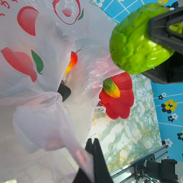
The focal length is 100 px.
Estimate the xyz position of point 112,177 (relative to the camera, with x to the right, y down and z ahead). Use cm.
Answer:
(7.5, 28.1, 37.8)

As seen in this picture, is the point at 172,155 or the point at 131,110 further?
the point at 172,155

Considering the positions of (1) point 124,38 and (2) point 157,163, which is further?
(2) point 157,163

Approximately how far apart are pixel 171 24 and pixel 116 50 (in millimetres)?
48

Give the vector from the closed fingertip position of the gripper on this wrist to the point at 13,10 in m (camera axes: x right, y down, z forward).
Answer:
(-0.128, -0.169, 0.065)

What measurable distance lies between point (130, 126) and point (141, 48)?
0.478m

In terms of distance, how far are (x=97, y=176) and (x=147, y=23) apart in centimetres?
11.3

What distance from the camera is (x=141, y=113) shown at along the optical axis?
0.592 meters

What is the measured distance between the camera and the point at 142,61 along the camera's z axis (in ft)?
0.321

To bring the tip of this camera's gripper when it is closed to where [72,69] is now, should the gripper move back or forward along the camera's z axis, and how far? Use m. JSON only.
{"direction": "forward", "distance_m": 0.231}

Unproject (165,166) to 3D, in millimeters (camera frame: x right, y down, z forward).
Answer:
(298, 284, 428)

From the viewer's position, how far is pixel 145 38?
86 millimetres

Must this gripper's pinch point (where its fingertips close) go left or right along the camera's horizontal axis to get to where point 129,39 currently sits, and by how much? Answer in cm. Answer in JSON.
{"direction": "right", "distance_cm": 3.5}

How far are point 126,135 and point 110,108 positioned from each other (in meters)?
0.157

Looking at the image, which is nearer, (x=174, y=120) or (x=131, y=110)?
(x=131, y=110)

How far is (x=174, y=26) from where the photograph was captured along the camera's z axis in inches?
3.32

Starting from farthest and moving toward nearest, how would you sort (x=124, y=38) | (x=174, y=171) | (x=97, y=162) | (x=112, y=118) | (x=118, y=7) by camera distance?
(x=118, y=7) > (x=174, y=171) > (x=112, y=118) > (x=124, y=38) > (x=97, y=162)

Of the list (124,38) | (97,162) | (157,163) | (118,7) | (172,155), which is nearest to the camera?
(97,162)

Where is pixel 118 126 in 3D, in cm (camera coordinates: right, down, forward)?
(11.9, 13.9, 44.9)

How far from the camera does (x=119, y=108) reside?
43.2 cm

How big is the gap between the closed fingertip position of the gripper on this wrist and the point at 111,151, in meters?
0.348

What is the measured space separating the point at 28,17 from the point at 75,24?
92mm

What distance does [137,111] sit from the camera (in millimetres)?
574

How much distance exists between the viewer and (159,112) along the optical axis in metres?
0.762

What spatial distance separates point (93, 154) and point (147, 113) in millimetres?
657

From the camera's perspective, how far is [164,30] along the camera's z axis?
0.082 metres

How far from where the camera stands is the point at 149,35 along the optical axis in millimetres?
84
